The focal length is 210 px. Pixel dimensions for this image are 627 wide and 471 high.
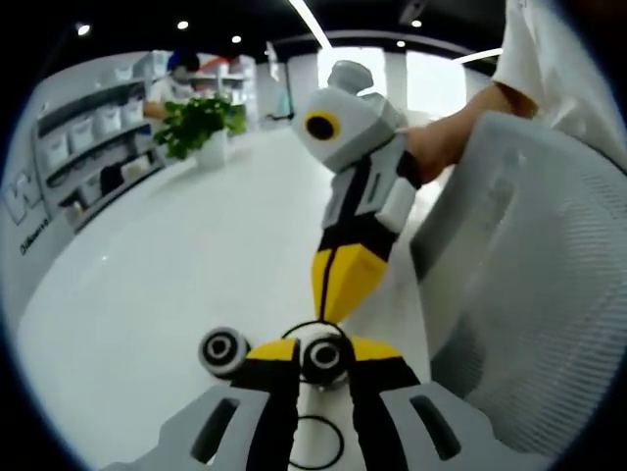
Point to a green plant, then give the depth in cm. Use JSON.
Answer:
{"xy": [196, 124], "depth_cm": 52.7}

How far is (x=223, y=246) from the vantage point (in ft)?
0.87

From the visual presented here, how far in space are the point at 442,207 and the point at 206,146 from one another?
736mm

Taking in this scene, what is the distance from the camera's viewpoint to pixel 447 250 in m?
0.20

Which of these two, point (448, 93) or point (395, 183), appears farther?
point (448, 93)

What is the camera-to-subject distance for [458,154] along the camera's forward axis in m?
0.18

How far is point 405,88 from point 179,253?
539.1 centimetres

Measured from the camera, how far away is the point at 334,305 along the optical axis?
0.11 metres

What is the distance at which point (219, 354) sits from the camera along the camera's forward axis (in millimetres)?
124

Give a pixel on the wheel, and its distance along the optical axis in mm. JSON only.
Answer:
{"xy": [325, 359], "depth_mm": 122}

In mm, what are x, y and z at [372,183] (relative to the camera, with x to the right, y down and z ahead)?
(36, -38, 133)

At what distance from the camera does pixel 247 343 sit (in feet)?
0.47

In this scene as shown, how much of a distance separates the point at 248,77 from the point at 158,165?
282.4cm

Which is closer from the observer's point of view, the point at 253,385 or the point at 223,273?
the point at 253,385

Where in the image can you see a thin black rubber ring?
(311, 331)

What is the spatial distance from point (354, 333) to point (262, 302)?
90 mm

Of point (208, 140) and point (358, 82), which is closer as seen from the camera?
point (358, 82)

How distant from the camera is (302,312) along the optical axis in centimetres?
17.8

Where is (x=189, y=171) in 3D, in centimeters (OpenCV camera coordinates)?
(-53.6, -28.7, 71.2)

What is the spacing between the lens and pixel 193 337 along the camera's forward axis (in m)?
0.15

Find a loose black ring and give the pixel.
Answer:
(315,444)
